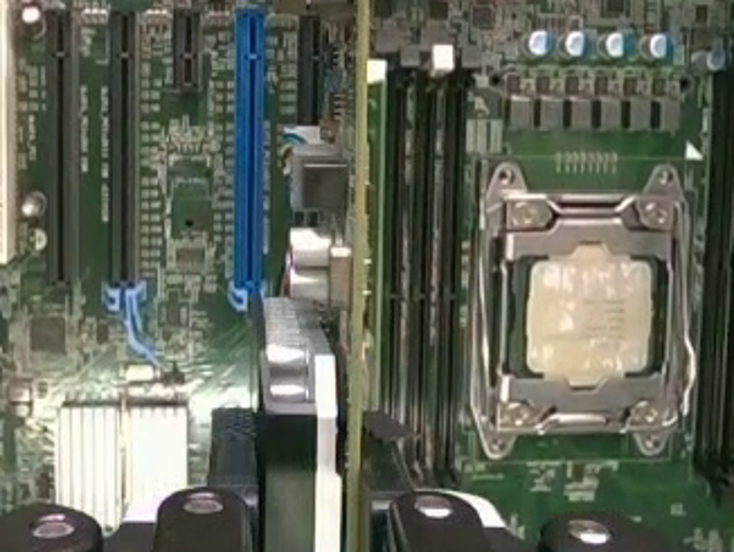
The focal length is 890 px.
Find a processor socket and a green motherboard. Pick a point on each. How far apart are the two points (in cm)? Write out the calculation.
Processor socket: pixel (582, 296), depth ≈ 30.0 cm
Green motherboard: pixel (174, 217), depth ≈ 29.7 cm
Difference in the image plane ≈ 14.0 cm
Depth difference = 30.0 − 29.7 = 0.3 cm
Total distance = √(difference in the image plane² + depth difference²) = √(14.0² + 0.3²) = 14.0 cm
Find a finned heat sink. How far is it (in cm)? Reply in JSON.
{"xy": [120, 453], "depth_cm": 29.8}
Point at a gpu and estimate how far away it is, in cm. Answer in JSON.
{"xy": [300, 440], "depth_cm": 12.4}
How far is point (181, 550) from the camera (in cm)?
9.6
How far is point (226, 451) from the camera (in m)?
0.13
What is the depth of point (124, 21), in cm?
28.8
